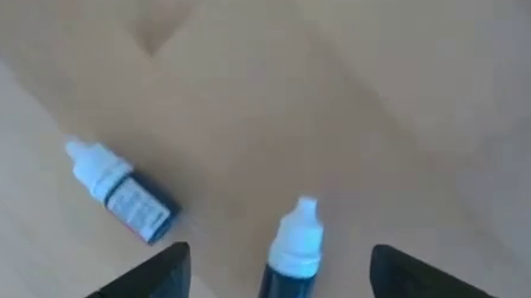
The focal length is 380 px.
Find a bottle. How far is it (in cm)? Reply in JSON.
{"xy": [133, 196], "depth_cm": 13.3}
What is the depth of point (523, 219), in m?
0.127
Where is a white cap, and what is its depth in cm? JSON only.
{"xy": [296, 247], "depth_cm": 12.7}
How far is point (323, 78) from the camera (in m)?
0.128
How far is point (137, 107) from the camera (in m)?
0.142
